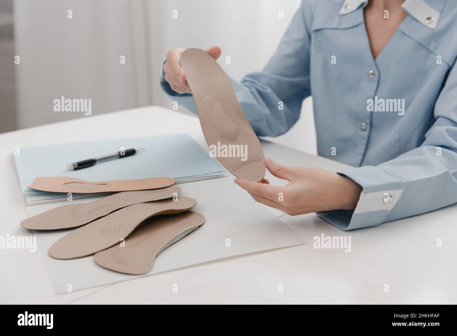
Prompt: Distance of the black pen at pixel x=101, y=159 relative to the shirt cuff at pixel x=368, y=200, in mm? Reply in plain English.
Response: Measured point to point, the shirt cuff at pixel x=368, y=200 and the black pen at pixel x=101, y=159 are 454 mm apart.

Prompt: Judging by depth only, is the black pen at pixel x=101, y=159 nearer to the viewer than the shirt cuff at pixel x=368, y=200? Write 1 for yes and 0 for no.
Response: 0

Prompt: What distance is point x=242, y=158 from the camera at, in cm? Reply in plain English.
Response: Point x=242, y=158 sits 89.0 cm from the camera.

